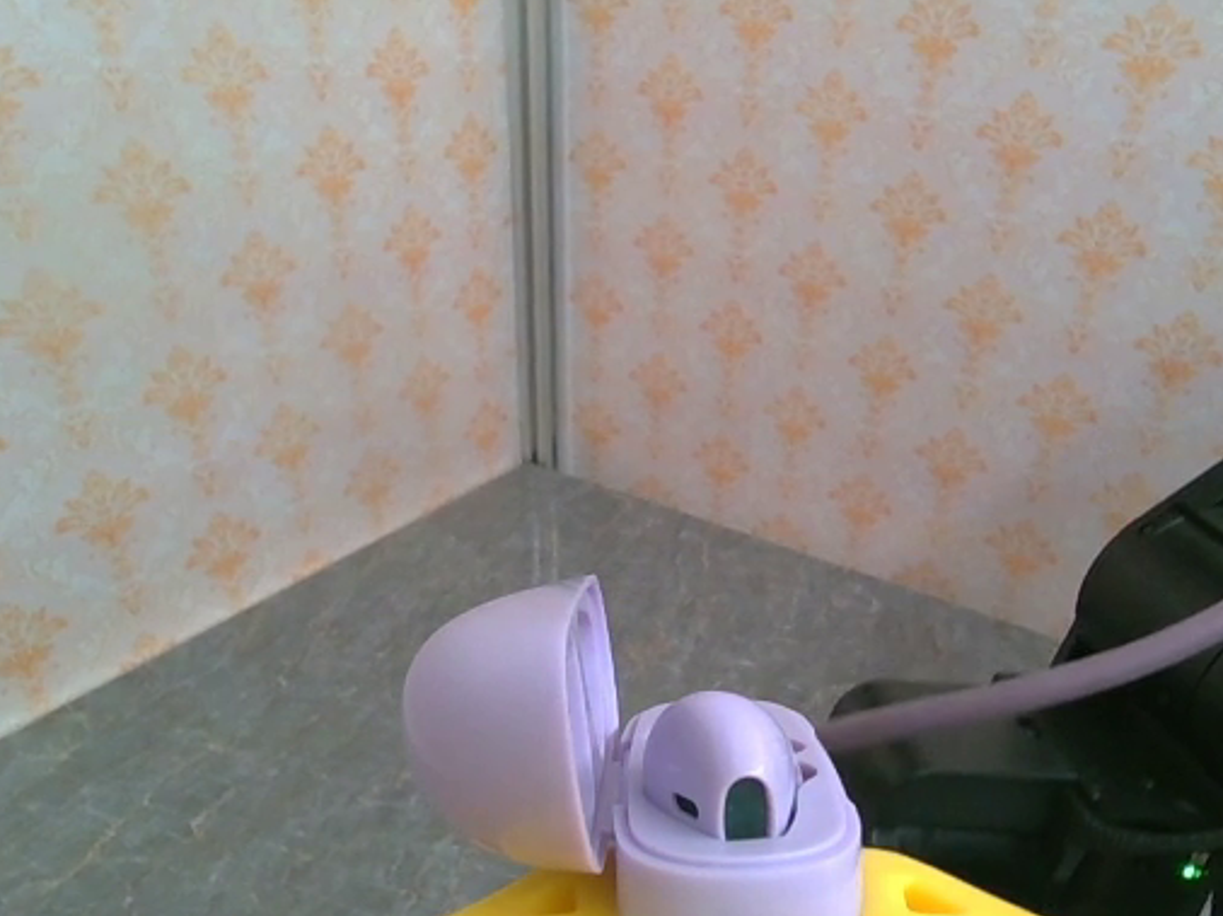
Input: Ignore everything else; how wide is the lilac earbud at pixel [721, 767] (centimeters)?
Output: approximately 1.4 cm
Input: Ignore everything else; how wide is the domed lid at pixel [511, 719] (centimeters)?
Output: approximately 1.9 cm
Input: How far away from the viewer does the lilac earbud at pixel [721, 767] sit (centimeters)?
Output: approximately 7.4 cm
